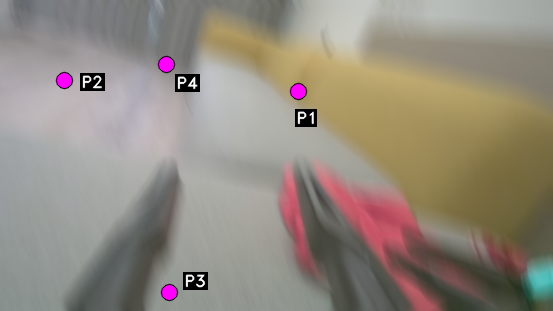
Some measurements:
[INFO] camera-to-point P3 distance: 0.7 feet
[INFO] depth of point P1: 6.0 feet
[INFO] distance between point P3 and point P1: 5.6 feet
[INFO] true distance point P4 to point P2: 5.7 feet
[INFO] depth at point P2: 5.2 feet
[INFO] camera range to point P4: 10.6 feet
